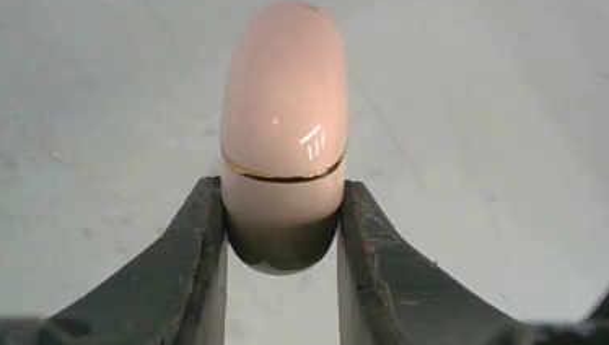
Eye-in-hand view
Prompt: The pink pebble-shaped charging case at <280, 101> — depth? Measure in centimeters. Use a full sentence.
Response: From where the picture was taken, the pink pebble-shaped charging case at <280, 101> is about 11.8 cm away.

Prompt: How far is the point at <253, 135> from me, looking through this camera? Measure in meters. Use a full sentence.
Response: Seen from the camera, the point at <253, 135> lies at a depth of 0.117 m.

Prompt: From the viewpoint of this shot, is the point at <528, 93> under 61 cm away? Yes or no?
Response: yes

